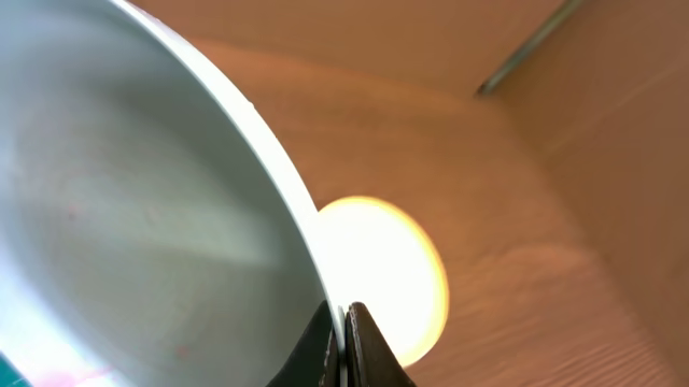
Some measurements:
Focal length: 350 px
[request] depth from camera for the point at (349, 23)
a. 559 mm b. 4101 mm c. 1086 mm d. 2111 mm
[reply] a
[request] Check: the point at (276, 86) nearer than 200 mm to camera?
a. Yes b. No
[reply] b
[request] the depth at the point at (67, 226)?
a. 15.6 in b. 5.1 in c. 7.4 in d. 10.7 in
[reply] b
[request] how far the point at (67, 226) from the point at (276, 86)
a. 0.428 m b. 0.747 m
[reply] a
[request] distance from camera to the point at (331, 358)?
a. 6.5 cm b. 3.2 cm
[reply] a
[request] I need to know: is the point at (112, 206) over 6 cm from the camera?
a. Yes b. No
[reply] a
